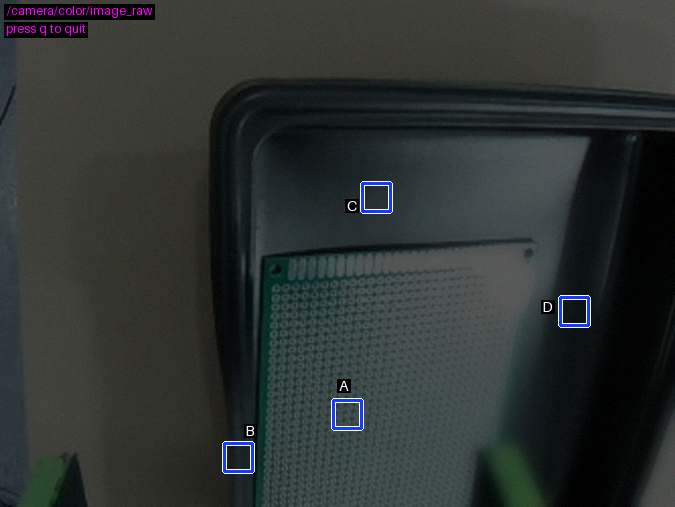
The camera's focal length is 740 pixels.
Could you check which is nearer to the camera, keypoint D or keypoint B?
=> keypoint B
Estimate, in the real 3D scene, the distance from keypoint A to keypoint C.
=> 2.5 inches
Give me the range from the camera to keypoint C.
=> 7.1 inches
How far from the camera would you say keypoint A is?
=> 8.0 inches
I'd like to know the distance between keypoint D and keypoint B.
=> 4.6 inches
